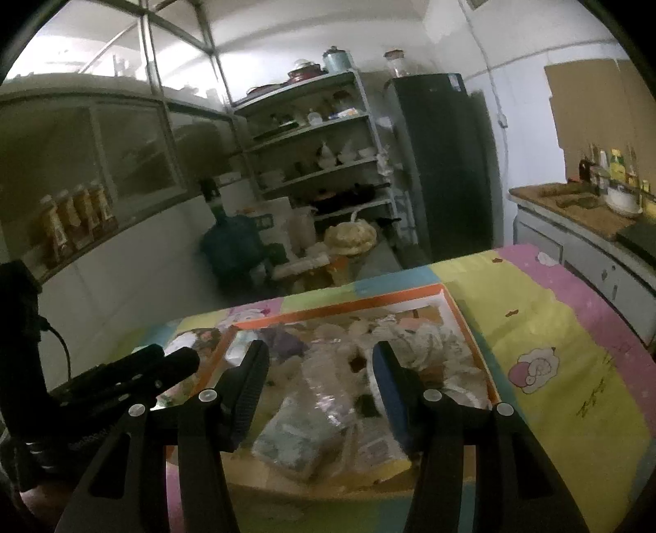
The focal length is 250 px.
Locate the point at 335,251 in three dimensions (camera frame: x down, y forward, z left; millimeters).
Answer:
(-139, 1255, -61)

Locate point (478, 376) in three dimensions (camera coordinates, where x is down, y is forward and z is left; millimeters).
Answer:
(76, 159, -121)

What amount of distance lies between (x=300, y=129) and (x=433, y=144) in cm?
97.2

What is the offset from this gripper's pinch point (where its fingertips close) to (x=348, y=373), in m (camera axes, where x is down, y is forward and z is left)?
(0.033, 0.048, -0.018)

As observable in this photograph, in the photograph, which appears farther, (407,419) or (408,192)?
(408,192)

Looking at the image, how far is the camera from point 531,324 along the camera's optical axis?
0.677 feet

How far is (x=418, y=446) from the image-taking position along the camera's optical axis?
0.207ft

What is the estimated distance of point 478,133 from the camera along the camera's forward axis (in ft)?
4.488

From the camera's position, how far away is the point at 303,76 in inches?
57.03

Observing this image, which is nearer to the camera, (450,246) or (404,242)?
(450,246)

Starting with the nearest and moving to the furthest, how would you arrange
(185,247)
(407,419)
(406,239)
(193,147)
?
(407,419) < (185,247) < (193,147) < (406,239)

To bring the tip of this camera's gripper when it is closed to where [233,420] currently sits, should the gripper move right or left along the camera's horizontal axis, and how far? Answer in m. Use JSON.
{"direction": "left", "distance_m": 0.030}

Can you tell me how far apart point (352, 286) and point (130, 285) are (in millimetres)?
653

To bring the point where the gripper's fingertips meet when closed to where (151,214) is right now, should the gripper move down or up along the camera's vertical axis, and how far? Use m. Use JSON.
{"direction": "up", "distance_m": 0.276}

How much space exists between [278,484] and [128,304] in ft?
2.247

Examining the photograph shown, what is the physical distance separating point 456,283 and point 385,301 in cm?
12.0

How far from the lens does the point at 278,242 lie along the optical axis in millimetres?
1343

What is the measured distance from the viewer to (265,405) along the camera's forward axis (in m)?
0.216

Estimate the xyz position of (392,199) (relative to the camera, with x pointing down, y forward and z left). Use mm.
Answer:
(-626, 1845, -544)

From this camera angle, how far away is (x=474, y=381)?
0.508ft

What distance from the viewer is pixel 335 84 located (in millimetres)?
1605

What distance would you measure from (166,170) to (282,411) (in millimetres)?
1244

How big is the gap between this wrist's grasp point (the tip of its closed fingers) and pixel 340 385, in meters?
0.056

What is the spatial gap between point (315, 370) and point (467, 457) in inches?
5.37

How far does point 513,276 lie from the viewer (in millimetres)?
293

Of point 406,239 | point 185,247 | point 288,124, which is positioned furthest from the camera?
point 406,239

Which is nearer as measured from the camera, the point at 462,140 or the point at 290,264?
the point at 290,264
